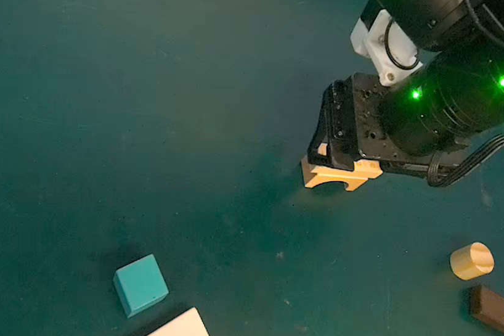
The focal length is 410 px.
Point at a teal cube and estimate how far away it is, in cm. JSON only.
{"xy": [141, 286], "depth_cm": 29.9}
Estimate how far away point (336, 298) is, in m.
0.380
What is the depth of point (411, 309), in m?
0.405
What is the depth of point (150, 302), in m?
0.300
